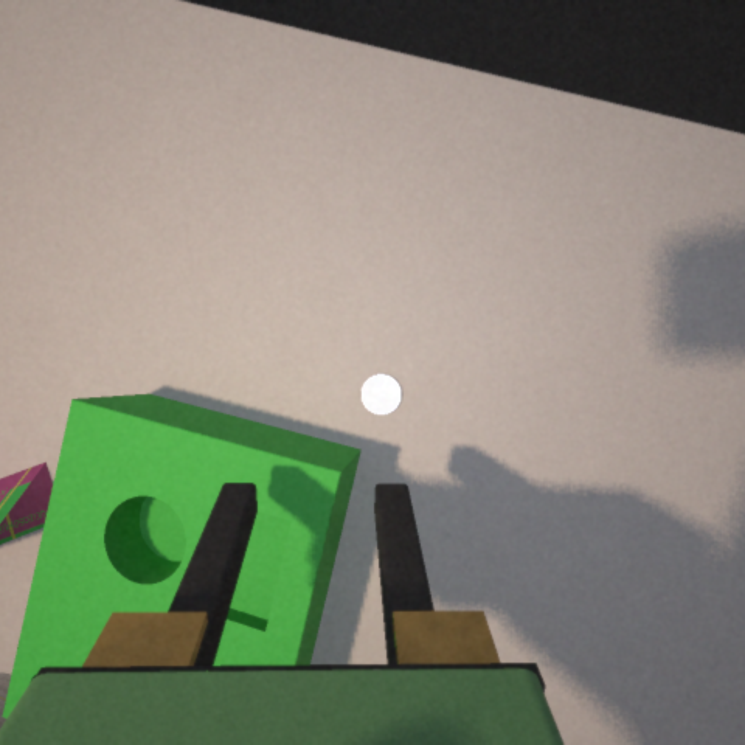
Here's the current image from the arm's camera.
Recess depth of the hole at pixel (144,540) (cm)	2.5 cm
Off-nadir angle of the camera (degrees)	7 degrees
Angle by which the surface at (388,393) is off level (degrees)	0 degrees
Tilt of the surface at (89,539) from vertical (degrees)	90 degrees
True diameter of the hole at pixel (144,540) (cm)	3.8 cm
